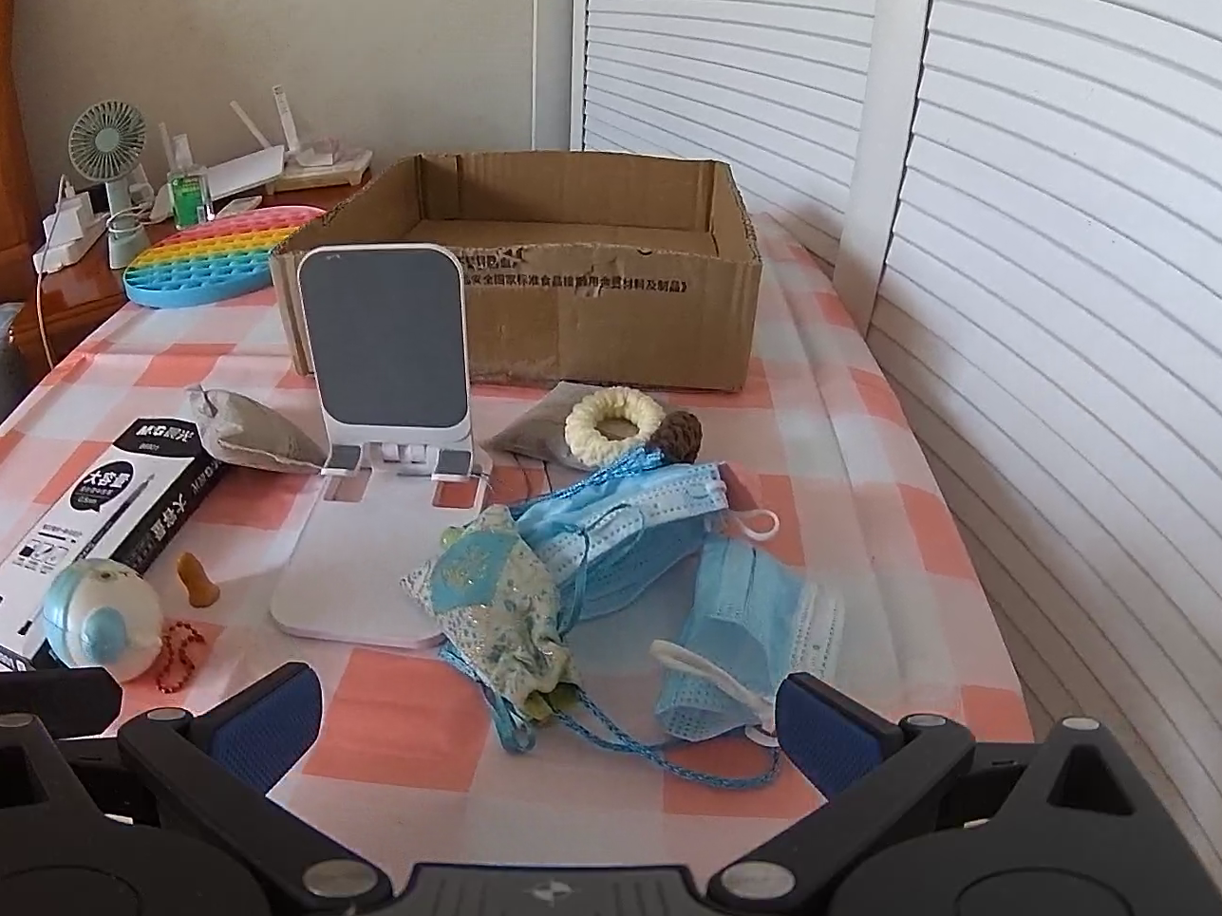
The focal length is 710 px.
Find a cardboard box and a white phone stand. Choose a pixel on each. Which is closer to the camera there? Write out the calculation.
Cardboard box: at (156, 474), depth ≈ 29.1 cm
White phone stand: at (383, 311), depth ≈ 25.4 cm
Compare the depths: 25.4 < 29.1
Closer to the camera: white phone stand
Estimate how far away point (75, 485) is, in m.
0.29
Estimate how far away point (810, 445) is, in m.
0.33
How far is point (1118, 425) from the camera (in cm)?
28.5
